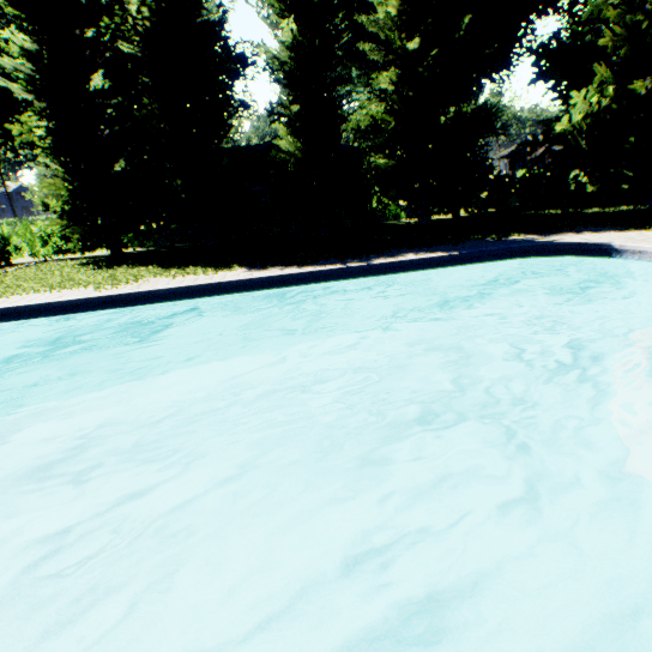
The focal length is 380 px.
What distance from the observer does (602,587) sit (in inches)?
162

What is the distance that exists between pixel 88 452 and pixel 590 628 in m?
8.79

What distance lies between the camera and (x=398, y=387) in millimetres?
8707

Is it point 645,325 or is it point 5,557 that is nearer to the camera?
point 5,557

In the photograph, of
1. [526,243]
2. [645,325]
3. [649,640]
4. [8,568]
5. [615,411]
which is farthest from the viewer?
[526,243]

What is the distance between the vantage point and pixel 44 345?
998 cm

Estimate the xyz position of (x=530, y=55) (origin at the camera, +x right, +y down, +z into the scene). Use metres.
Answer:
(8.20, -10.82, 15.58)

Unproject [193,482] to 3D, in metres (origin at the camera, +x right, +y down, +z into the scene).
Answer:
(-2.33, 2.76, 6.69)

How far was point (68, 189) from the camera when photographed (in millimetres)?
16790

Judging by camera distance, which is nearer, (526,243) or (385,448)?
(385,448)

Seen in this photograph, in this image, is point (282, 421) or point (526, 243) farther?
point (526, 243)

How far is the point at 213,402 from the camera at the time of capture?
9.33 metres

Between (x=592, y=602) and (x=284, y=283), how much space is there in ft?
28.3

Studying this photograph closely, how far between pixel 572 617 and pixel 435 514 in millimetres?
1782

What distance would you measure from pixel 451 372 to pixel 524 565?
16.1 ft

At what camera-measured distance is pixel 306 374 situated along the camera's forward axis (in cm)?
1002

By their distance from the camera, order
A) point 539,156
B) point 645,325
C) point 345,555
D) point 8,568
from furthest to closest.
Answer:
1. point 539,156
2. point 645,325
3. point 8,568
4. point 345,555

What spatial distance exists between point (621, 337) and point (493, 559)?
24.9 ft

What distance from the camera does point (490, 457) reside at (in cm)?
622

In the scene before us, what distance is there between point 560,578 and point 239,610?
370 centimetres

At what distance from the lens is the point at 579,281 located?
11.1 metres

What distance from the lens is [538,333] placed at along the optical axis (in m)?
10.3

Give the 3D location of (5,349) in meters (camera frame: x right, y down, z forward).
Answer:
(-8.23, 0.62, 9.85)
